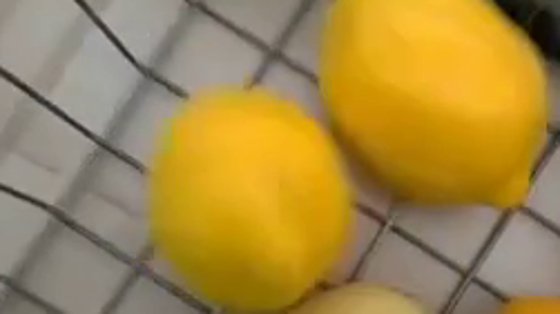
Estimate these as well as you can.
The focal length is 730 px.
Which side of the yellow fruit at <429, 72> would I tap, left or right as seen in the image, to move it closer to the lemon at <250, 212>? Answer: Right
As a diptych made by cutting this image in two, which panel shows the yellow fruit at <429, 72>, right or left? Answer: Right
